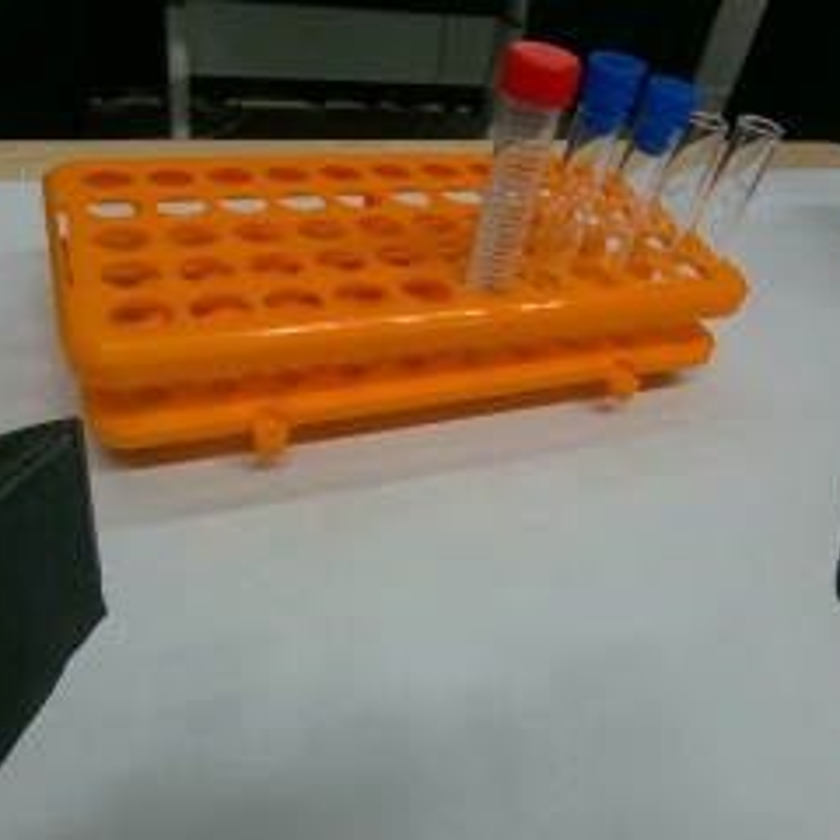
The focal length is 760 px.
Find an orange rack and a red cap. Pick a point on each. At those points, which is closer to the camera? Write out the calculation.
Orange rack: pixel (267, 309), depth ≈ 23.1 cm
Red cap: pixel (540, 68), depth ≈ 20.4 cm
Comparison: 20.4 < 23.1
Closer: red cap
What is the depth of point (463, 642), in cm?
20.8
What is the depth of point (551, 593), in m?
0.23
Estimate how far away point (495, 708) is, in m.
0.19
